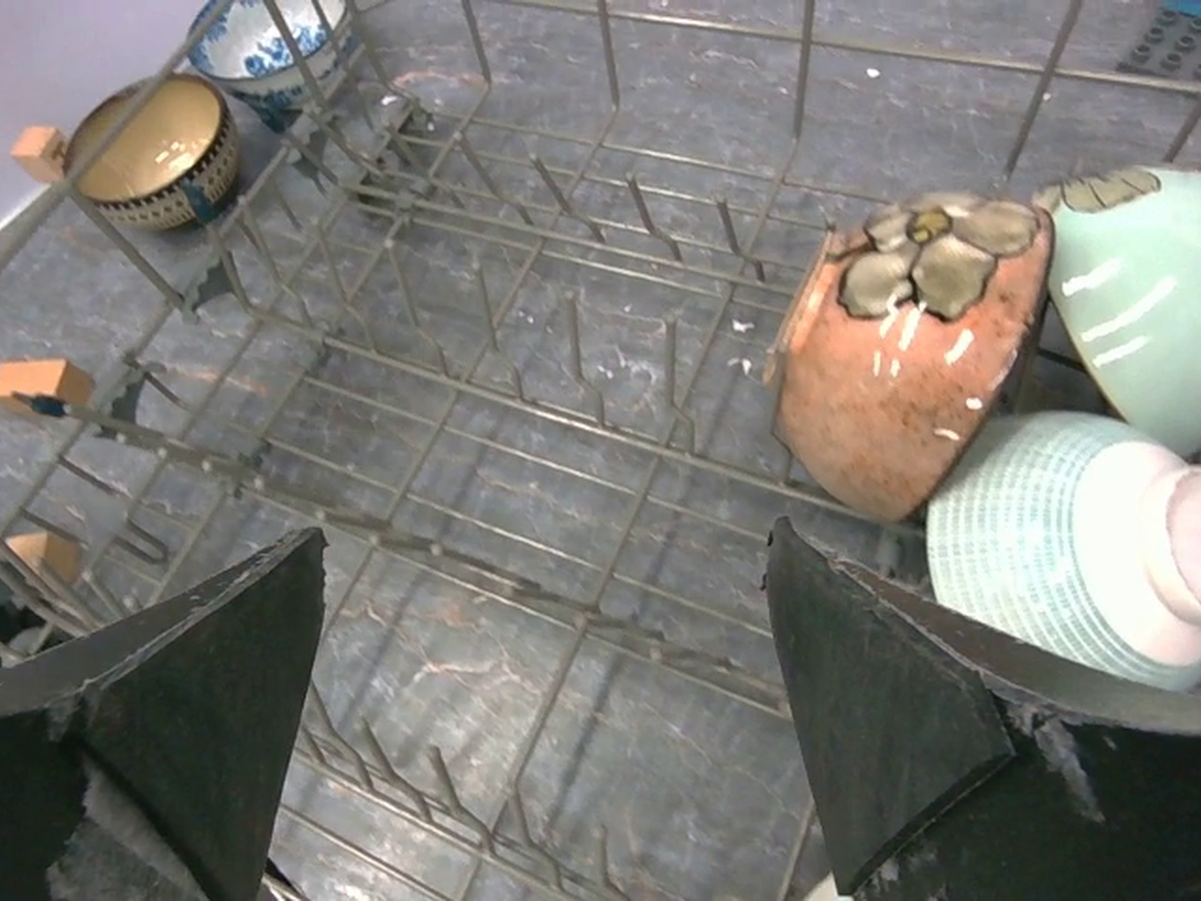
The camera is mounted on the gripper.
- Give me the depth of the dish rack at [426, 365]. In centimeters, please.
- 46.6 cm
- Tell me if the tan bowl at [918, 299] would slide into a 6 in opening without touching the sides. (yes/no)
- Yes
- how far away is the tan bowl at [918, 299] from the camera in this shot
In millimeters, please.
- 261 mm
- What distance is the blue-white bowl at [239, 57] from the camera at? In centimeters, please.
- 58.8 cm
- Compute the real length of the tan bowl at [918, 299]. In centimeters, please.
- 11.2 cm
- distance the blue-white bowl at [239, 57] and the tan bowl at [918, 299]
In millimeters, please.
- 533 mm
